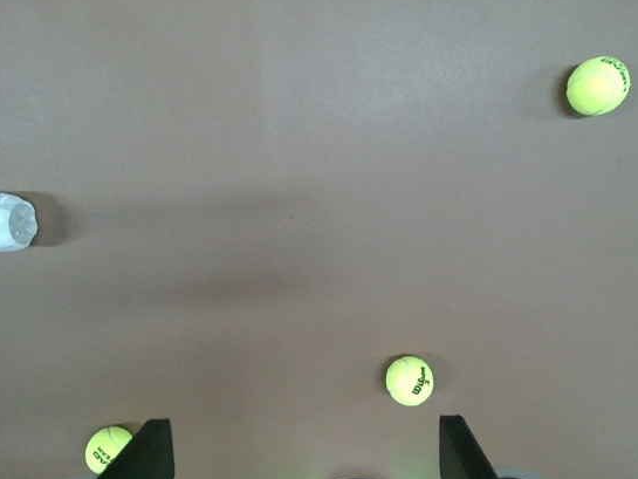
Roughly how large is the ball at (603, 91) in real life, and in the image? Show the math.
Real size ≈ 6.6 cm
Endpoints: (578, 66), (617, 105)
Size in the image = √((617 − 578)² + (105 − 66)²) = 55 px
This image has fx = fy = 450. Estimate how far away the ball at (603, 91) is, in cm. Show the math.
Depth = focal length × real size / size in the image = 450 × 6.6 / 55 = 54.0 cm
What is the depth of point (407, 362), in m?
0.652
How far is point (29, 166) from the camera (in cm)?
60.3
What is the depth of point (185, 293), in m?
0.655
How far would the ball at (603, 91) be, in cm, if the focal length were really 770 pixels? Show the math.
Depth = focal length × real size / size in the image = 770 × 6.6 / 55 = 92.4 cm
